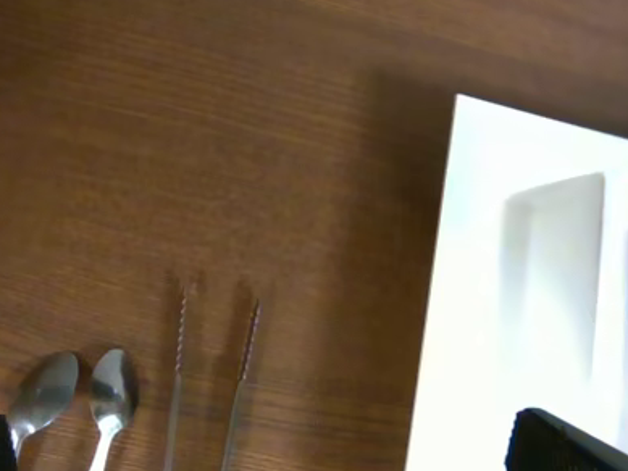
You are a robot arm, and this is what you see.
Compute the depth of pixel (x=15, y=237) in camera coordinates. [cm] 27.7 cm
I want to know how far pixel (x=357, y=31) is from the camera. [cm] 35.3 cm
Please tell me the depth of pixel (x=44, y=250) as seen from the camera. [cm] 27.9 cm
Which one is closer up, pixel (x=415, y=434) or pixel (x=433, y=16)? Pixel (x=415, y=434)
From where this photo was taken, how far away is pixel (x=418, y=300)? [cm] 31.7 cm
Where along the depth axis is pixel (x=338, y=223), counting from the camera? [cm] 31.8 cm
Measure the straight-line distance from pixel (x=338, y=223) to pixel (x=433, y=16). [cm] 16.3 cm
